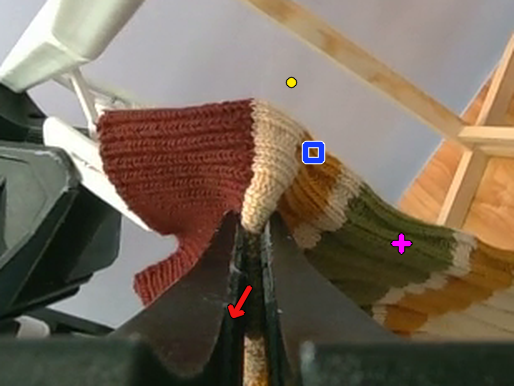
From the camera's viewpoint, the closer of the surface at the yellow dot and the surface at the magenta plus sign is the surface at the magenta plus sign.
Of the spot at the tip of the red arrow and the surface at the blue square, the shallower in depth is the spot at the tip of the red arrow.
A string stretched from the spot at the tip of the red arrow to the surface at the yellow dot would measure 63.4 centimetres.
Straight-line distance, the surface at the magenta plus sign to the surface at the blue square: 3.1 centimetres.
